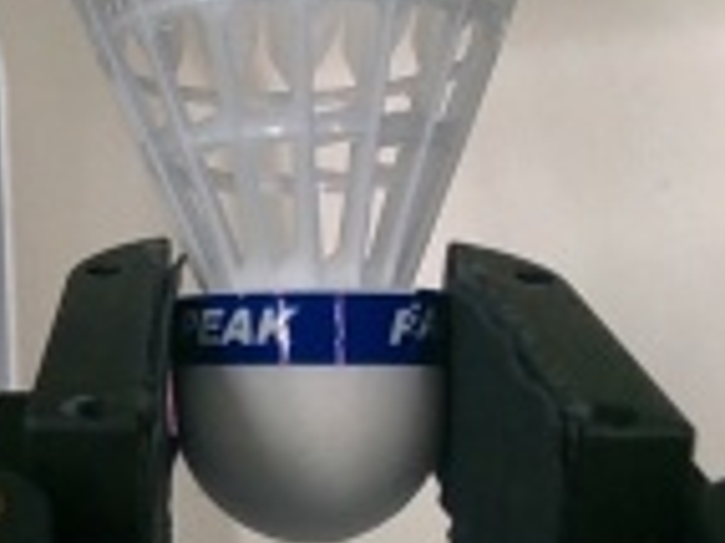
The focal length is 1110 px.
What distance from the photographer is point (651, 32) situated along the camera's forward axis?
33.2 centimetres

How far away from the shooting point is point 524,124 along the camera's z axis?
321mm

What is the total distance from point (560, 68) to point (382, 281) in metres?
0.245

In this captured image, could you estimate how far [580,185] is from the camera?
0.315 metres

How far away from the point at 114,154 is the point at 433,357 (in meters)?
0.191

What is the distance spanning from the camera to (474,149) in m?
0.317

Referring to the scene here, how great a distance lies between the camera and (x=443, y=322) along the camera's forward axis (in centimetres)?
9.9

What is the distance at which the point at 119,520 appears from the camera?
0.237 ft

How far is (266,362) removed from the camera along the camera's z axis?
9.4cm

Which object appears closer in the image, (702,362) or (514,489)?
(514,489)

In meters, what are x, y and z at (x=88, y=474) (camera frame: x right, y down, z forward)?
(-0.018, 0.013, 0.072)

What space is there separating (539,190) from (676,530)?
242mm

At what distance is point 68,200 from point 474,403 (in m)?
0.166

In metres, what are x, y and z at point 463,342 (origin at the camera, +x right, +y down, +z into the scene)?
(0.008, 0.006, 0.096)

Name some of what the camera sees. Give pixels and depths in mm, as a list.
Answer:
- white plastic shuttlecock (291, 22): 89 mm

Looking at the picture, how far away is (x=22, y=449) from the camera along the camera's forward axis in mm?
72

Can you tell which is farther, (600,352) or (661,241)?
(661,241)
